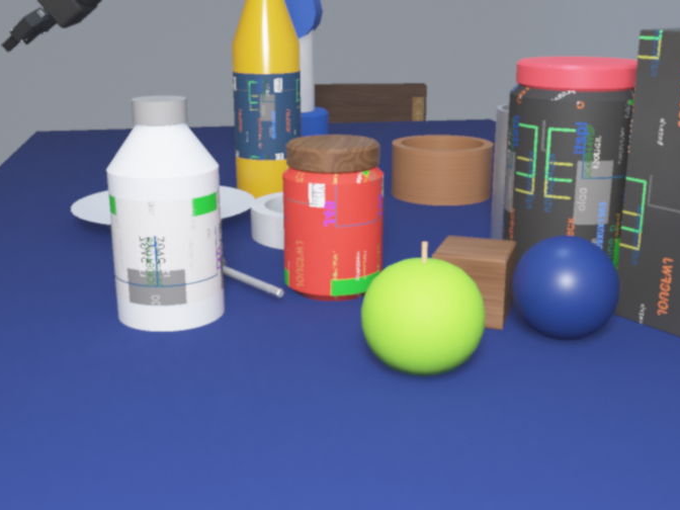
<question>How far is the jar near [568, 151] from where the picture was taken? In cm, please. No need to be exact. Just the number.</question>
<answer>52</answer>
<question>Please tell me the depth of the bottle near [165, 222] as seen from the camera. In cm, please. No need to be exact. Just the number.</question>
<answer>47</answer>
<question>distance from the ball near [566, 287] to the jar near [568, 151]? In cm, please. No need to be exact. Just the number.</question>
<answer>11</answer>
